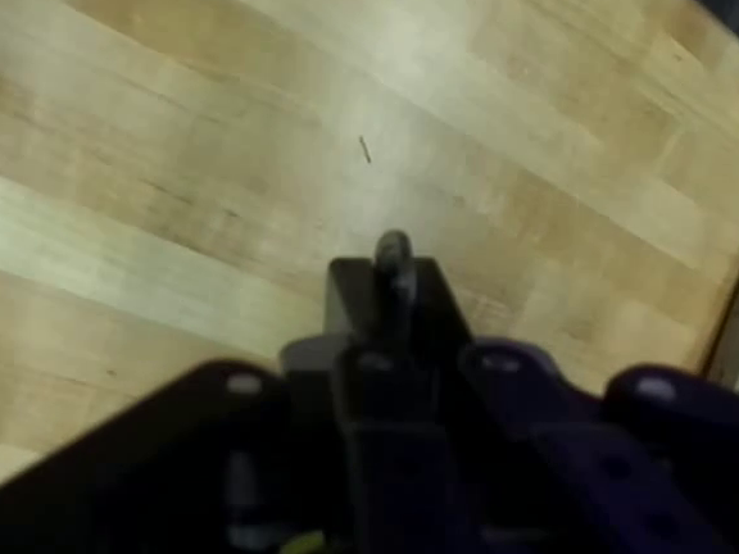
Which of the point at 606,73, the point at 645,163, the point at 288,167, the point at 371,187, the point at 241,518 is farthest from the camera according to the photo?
the point at 645,163

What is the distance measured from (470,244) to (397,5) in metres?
0.101

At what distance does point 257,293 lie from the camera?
1.056 feet

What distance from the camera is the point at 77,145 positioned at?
0.267m

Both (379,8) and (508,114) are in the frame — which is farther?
(508,114)

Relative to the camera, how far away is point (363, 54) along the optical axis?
0.320 meters

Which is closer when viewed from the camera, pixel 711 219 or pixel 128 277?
pixel 128 277

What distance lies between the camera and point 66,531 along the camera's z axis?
91 mm

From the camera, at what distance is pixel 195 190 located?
296 millimetres

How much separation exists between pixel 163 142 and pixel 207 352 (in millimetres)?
75

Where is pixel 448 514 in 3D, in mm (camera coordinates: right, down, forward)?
(7, 23, 94)

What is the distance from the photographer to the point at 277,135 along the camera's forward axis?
309 mm

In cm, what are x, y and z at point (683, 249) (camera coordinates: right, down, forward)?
(14.2, -1.4, 46.3)

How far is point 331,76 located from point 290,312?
0.084 m

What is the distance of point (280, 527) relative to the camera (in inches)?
4.95

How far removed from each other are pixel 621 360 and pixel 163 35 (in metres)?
0.279

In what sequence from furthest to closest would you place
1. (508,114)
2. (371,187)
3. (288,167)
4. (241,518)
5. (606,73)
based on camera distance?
(606,73) > (508,114) > (371,187) > (288,167) > (241,518)

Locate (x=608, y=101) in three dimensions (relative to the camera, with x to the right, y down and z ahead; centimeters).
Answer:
(9.6, -7.2, 40.3)

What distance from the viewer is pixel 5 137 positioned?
0.832ft

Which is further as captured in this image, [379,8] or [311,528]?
[379,8]

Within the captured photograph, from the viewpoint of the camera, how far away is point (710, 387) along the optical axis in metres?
0.133

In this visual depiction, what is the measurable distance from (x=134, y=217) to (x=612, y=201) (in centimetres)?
22.3

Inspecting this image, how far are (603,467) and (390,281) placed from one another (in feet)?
0.205
